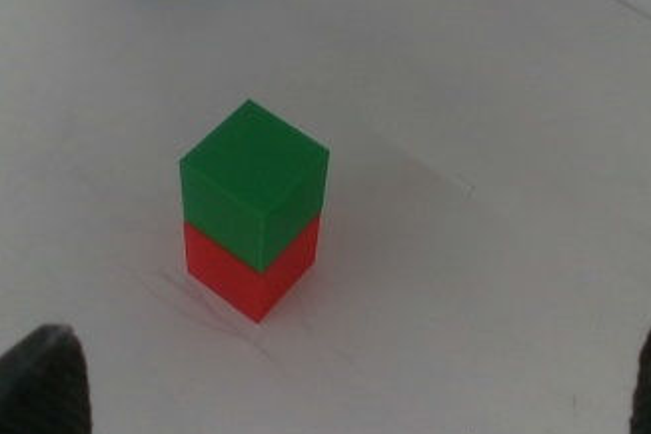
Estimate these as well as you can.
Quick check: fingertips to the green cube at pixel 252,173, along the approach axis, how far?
274 mm
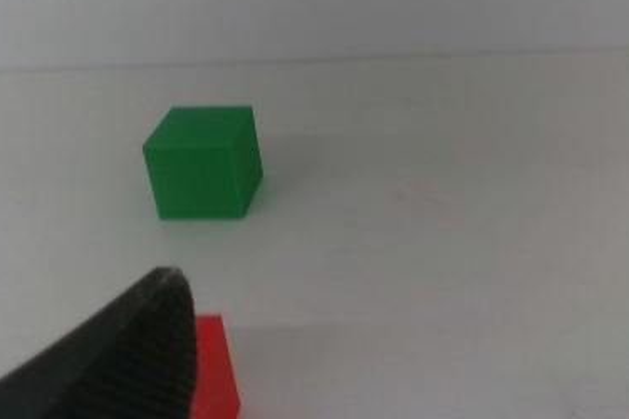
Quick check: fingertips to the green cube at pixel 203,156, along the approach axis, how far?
291 mm
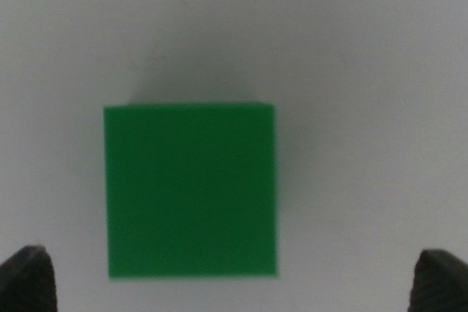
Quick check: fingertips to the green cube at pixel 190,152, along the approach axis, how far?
61 mm
